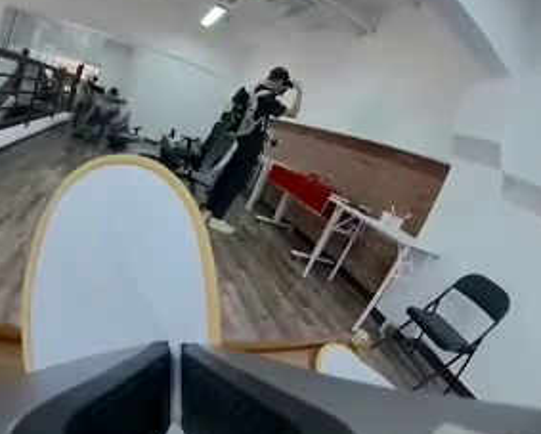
Pixel (43, 132) is at a depth of 3.18m.
Ranking pixel (272, 243) and pixel (350, 228) by depth, the farther comes out as pixel (272, 243).
The distance between the lens and pixel (67, 125) is 4.24m.
Along the camera's viewing axis, pixel (176, 25) is 4.94m out.
Pixel (345, 171) is at a depth of 3.50m.
Measured point to point, pixel (272, 243) and pixel (360, 6) are 3.16m apart.
